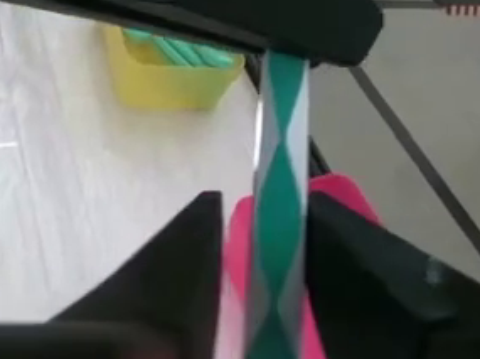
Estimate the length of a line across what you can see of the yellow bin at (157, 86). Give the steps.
Physical size ≈ 12.1 cm
Edge pixels: (110, 63), (225, 90)
Apparent size = √((225 - 110)² + (90 - 63)²) = 118 px
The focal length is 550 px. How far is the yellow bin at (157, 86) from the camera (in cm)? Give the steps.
Distance from the camera = focal length × physical size / apparent size = 550 × 12.1 / 118 = 56.4 cm
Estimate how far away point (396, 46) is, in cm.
243.0
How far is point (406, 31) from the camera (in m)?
2.542
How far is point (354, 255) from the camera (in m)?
0.077
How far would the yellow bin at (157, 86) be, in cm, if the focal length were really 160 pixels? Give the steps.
Distance from the camera = focal length × physical size / apparent size = 160 × 12.1 / 118 = 16.4 cm
